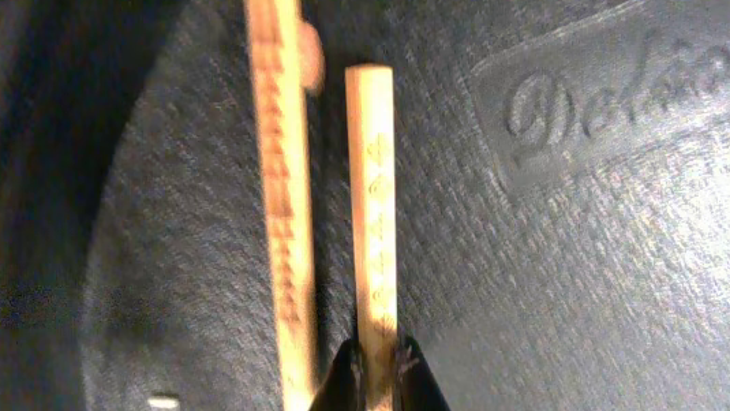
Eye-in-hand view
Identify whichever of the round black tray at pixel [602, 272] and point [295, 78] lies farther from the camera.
The round black tray at pixel [602, 272]

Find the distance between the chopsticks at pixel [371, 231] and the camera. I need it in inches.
Approx. 3.2 in

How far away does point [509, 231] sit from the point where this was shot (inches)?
Approx. 3.6 in

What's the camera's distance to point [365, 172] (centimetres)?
Approx. 7.8 cm

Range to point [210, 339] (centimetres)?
Approx. 10.0 cm

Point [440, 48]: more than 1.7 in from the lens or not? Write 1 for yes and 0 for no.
1

